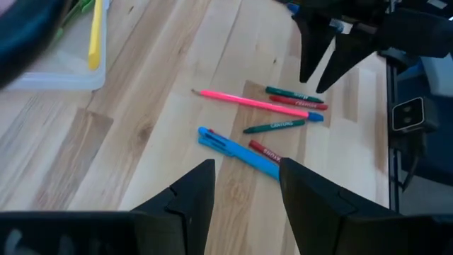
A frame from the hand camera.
[INFO] the pink pencil at (x=312, y=116) lateral offset from jaws: right 10 cm
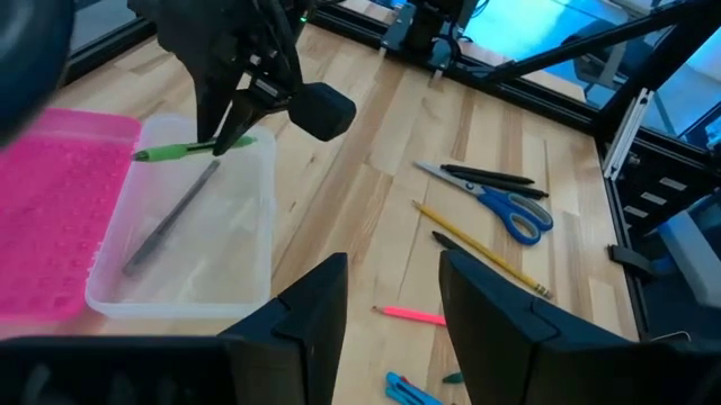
[INFO] the blue pen at (x=401, y=387) lateral offset from jaws: right 2 cm
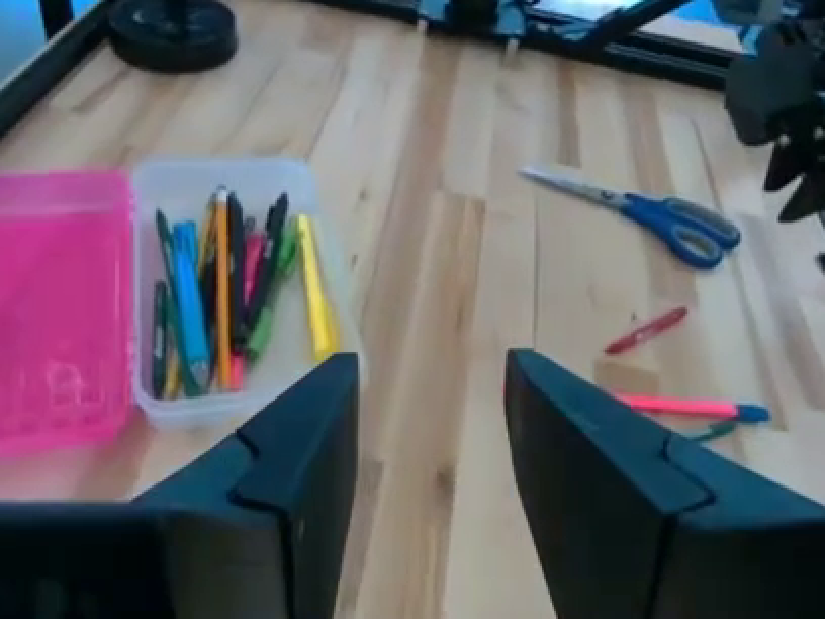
[INFO] the blue pen at (x=185, y=231) lateral offset from jaws: left 15 cm
